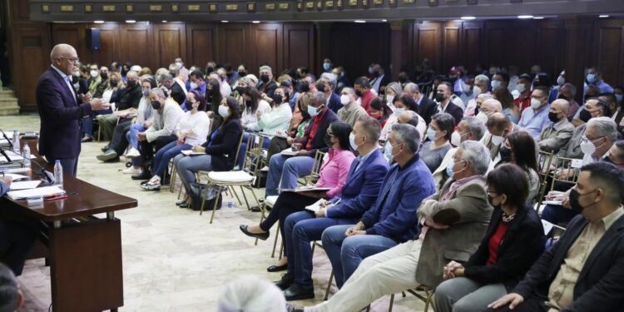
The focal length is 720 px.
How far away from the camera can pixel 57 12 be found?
711 inches

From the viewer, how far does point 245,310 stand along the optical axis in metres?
2.08

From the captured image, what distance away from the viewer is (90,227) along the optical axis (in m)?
4.85

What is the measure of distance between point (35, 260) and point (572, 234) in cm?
474

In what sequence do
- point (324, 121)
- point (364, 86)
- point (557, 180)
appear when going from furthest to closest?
point (364, 86)
point (324, 121)
point (557, 180)

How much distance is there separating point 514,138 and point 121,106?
28.0 feet

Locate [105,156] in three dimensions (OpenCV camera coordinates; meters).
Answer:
(-3.28, 0.00, 11.37)

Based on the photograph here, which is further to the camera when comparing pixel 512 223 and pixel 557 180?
pixel 557 180

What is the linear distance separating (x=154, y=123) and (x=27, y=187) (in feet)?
14.5

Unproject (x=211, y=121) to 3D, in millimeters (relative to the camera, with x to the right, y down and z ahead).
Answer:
(-1326, -451, 9469)

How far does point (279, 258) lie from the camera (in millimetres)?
6336

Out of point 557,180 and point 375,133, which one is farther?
point 557,180

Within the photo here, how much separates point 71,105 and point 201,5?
1149cm

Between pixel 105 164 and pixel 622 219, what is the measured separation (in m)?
9.04

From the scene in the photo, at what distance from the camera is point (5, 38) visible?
19469 millimetres

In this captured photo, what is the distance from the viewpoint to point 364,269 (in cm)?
466

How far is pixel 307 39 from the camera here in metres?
19.2

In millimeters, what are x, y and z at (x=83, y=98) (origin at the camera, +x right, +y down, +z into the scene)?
(-2240, -563, 7023)

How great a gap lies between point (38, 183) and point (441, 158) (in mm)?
3315

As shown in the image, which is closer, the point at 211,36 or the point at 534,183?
the point at 534,183

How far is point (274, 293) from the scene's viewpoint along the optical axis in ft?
7.02

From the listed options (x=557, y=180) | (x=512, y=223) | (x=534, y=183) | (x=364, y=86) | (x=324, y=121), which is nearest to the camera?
(x=512, y=223)

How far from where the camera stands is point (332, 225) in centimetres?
546
